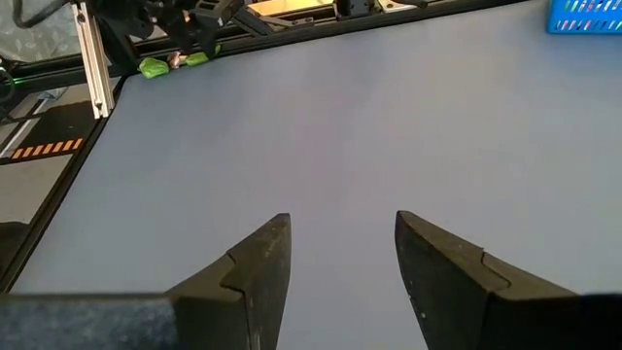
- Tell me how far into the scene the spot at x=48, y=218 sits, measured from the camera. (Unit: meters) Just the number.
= 0.316
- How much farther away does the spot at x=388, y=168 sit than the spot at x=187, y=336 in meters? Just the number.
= 0.253
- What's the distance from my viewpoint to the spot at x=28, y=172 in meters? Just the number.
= 1.548
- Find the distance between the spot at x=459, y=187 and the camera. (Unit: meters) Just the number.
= 0.264
